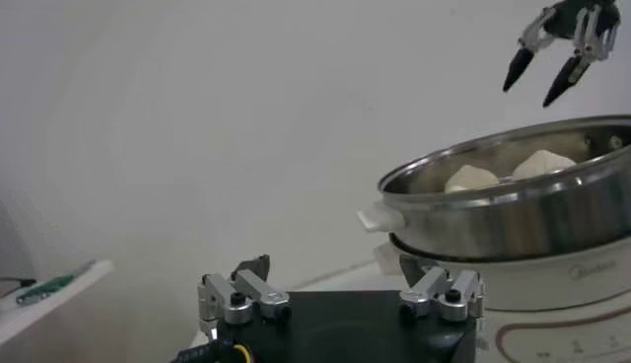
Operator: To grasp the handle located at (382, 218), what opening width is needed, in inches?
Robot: 1.7 inches
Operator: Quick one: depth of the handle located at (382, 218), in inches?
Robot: 15.2 inches
